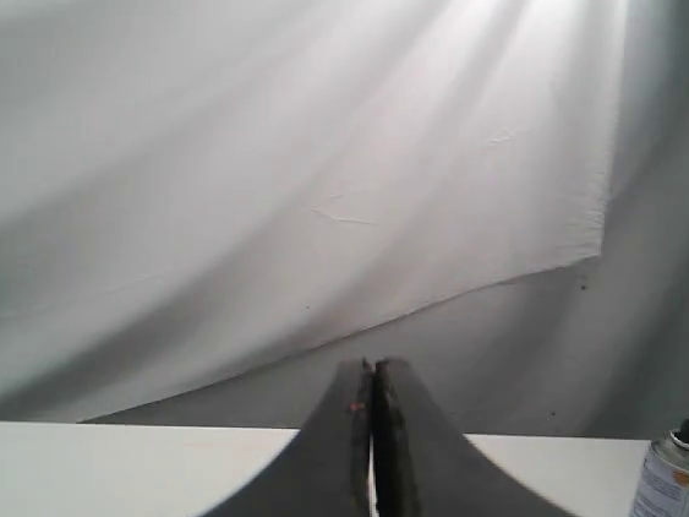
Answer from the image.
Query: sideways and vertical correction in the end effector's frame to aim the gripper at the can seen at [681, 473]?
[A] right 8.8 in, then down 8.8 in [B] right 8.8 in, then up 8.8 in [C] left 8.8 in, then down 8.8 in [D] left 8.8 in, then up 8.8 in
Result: [A]
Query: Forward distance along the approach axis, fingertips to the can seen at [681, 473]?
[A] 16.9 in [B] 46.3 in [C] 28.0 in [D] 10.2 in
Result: [D]
